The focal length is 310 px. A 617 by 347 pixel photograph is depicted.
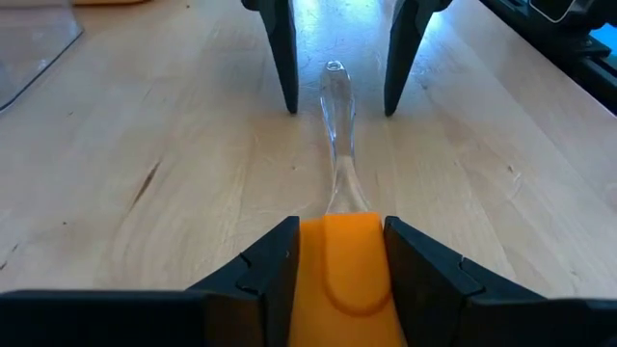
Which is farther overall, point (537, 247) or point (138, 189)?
point (138, 189)

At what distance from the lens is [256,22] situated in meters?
0.258

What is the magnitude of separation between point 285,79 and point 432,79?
3.69 inches

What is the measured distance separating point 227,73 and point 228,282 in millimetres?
167

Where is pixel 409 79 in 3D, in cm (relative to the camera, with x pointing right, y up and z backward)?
(6.1, 6.0, -19.3)

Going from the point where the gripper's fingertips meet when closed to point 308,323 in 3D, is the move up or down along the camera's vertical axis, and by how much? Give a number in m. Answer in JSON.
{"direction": "down", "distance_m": 0.020}

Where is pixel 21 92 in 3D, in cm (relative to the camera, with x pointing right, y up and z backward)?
(-17.9, 5.2, -19.1)

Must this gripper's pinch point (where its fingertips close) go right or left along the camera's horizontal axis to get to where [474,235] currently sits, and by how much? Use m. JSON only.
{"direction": "right", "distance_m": 0.051}

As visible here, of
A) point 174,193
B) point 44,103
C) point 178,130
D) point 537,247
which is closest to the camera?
point 537,247

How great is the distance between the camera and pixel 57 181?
139 mm

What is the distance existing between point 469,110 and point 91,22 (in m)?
0.308

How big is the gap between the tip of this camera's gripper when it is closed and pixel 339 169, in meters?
0.030

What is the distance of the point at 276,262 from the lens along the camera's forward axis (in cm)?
7.1

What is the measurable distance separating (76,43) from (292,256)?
0.863 feet

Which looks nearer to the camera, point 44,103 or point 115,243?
point 115,243

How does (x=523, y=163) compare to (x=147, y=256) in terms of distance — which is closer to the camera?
(x=147, y=256)

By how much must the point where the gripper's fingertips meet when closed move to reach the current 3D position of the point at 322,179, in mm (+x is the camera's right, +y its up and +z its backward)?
(-6, 18, -18)

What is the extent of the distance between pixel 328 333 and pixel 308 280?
0.051 feet

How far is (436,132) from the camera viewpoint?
0.157 m

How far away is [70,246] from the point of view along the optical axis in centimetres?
11.6

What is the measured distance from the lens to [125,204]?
0.129m

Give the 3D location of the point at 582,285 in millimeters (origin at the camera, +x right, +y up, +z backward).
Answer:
(89, -36, -101)

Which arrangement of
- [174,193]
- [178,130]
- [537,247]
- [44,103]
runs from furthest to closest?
[44,103] > [178,130] > [174,193] > [537,247]

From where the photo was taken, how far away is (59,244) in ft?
0.384

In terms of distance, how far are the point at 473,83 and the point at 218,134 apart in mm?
154

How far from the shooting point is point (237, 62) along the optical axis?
8.24 inches

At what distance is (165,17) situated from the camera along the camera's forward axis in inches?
10.56
